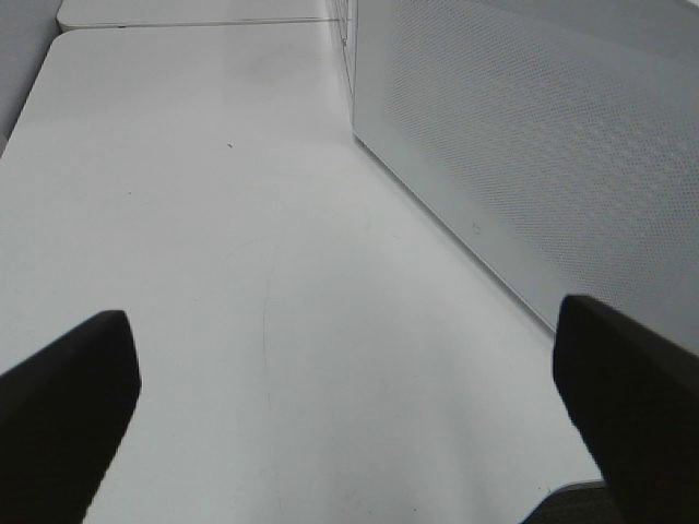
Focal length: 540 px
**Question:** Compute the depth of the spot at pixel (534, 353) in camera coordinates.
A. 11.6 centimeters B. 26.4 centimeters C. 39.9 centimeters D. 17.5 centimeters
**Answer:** C. 39.9 centimeters

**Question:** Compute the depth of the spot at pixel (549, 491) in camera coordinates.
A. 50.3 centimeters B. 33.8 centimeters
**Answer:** B. 33.8 centimeters

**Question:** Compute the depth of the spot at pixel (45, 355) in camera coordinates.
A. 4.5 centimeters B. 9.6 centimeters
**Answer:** B. 9.6 centimeters

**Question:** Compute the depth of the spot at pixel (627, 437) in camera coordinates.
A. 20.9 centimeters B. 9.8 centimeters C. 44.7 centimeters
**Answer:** B. 9.8 centimeters

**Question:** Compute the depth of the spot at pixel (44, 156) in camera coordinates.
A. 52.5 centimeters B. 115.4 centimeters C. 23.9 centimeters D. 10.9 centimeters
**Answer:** A. 52.5 centimeters

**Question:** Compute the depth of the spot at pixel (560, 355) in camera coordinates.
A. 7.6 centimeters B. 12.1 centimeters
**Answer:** B. 12.1 centimeters

